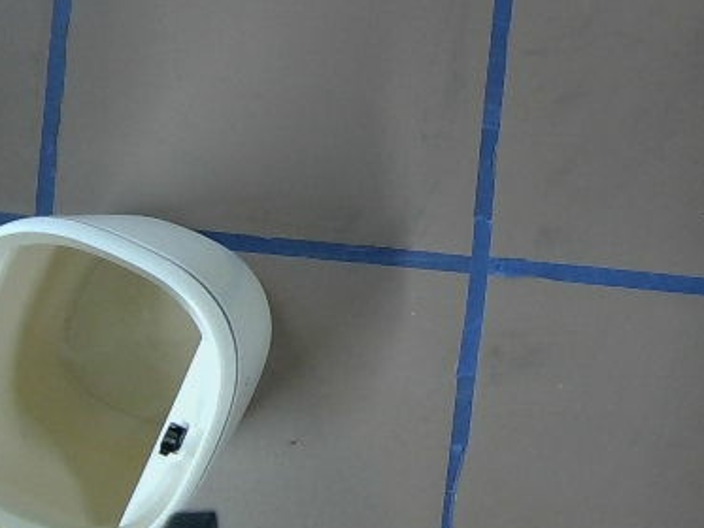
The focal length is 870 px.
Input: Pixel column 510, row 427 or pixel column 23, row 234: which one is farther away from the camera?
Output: Pixel column 510, row 427.
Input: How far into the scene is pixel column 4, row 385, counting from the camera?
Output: 451mm.
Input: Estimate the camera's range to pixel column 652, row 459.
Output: 487mm.
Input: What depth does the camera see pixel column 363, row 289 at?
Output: 490mm.
